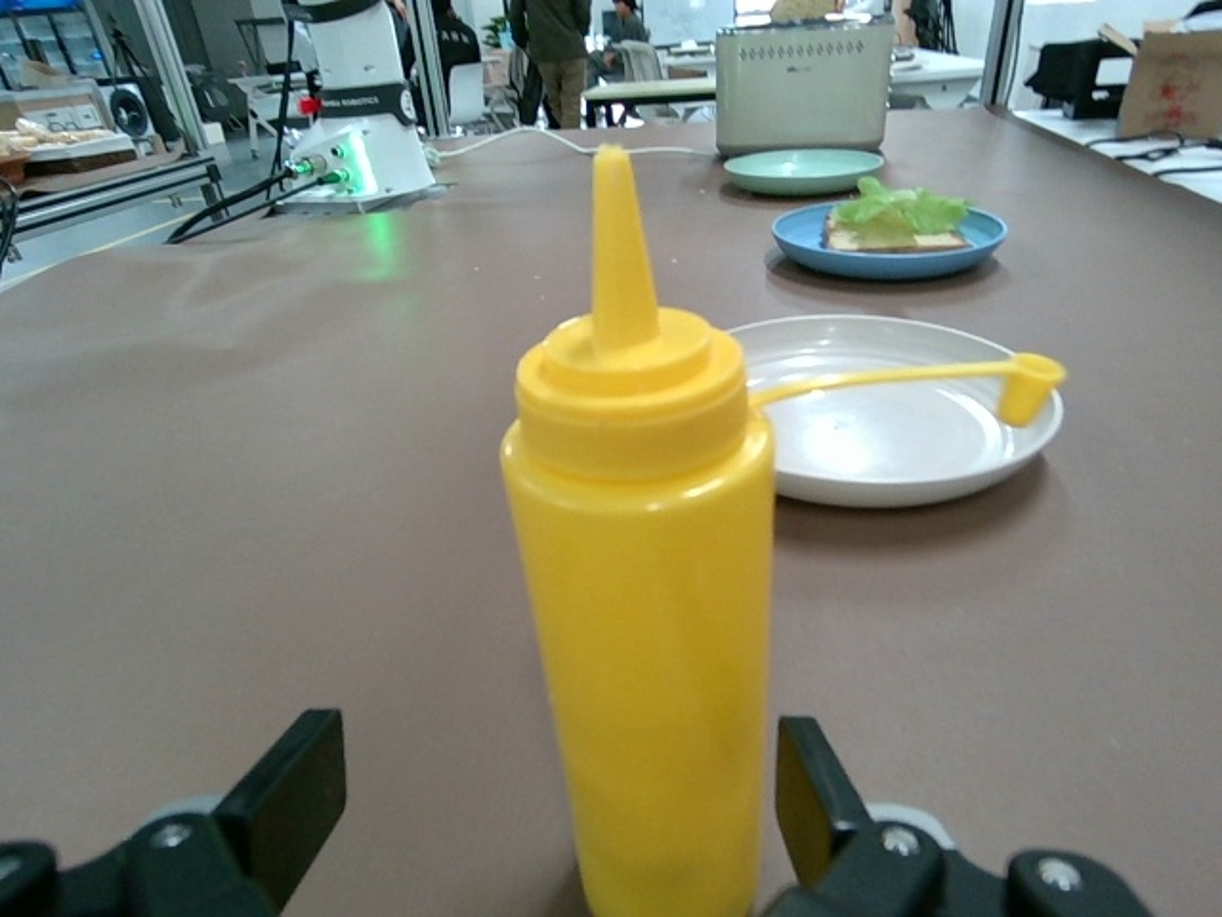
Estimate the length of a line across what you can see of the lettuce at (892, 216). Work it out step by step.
Physical span ~ 9.9 cm
Endpoints: (840, 204), (954, 231)
Span in pixels = sqrt((954 - 840)**2 + (231 - 204)**2) = 117 px
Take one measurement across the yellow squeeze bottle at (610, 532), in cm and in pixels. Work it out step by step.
Physical span ~ 4.1 cm
Endpoints: (516, 532), (770, 532)
Span in pixels = 770 - 516 = 254 px
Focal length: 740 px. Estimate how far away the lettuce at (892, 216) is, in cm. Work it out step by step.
Distance from the camera = focal length * physical span / span in pixels = 740 * 9.9 / 117 = 62.6 cm
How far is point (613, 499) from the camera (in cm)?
10.7
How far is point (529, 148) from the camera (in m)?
1.356
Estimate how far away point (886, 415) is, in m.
0.393
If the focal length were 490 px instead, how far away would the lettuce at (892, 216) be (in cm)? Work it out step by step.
Distance from the camera = focal length * physical span / span in pixels = 490 * 9.9 / 117 = 41.5 cm
